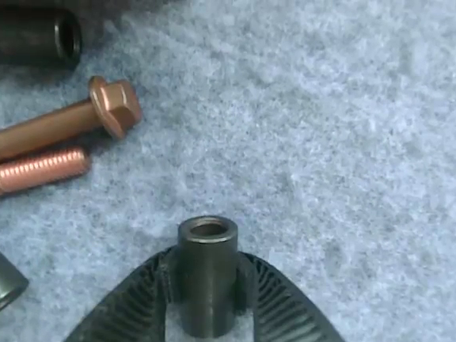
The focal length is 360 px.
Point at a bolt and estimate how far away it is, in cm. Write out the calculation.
Location: (111, 107)
Endpoints: (7, 127), (138, 101)
Apparent span = √((138 - 7)² + (127 - 101)²) = 134 px
Physical span ≈ 4.6 cm
Distance = focal length × physical span / apparent span = 360 × 4.6 / 134 = 12.4 cm
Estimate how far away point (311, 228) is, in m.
0.13
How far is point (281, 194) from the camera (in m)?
0.13
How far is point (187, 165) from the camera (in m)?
0.14
